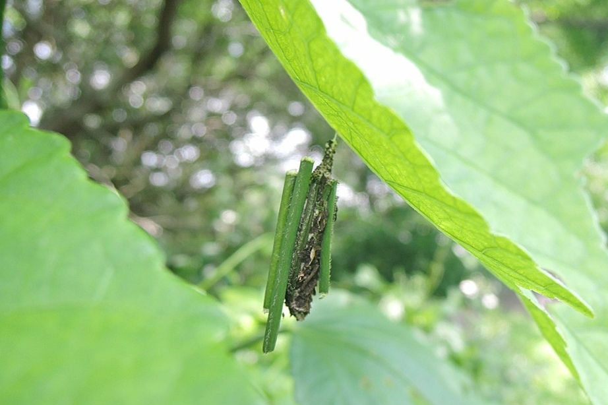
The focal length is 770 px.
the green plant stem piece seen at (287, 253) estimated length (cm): 3.0
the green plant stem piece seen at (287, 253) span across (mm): 2
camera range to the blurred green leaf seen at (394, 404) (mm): 189
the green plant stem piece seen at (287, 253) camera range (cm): 11.6
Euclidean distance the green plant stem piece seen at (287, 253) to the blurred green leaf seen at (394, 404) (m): 0.085
